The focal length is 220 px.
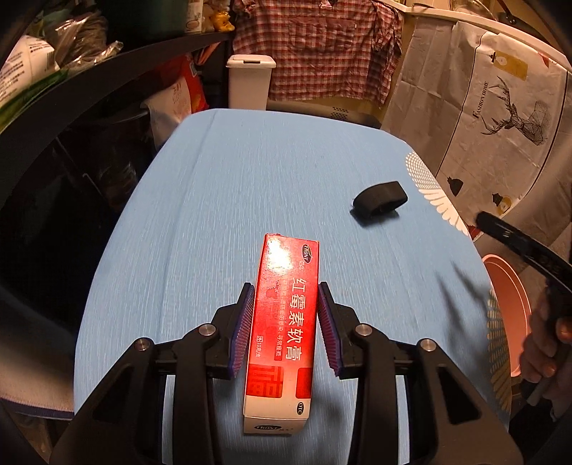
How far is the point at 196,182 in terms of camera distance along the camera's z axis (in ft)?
0.756

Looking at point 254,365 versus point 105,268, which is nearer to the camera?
point 254,365

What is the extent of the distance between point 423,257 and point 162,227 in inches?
11.00

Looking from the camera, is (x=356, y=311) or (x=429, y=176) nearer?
(x=356, y=311)

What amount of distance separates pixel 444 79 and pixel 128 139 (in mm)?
957

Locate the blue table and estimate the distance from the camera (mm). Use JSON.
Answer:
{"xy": [232, 200], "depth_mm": 222}

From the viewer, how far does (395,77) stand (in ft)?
2.620

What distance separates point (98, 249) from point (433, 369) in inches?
17.36

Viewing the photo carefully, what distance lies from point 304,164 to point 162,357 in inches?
10.47

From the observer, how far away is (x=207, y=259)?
0.177m

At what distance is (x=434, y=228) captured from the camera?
0.250 metres

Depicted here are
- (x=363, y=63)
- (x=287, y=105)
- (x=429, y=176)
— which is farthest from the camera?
(x=287, y=105)

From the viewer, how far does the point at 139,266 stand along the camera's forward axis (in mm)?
160

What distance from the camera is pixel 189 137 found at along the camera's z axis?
28.9 cm

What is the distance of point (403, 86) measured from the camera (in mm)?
751

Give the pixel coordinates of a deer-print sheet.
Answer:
(501, 107)

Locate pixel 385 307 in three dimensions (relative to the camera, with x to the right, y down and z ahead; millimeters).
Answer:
(88, 67, 175)

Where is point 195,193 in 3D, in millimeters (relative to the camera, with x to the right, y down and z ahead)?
(-97, -41, 220)

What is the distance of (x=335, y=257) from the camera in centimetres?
19.9
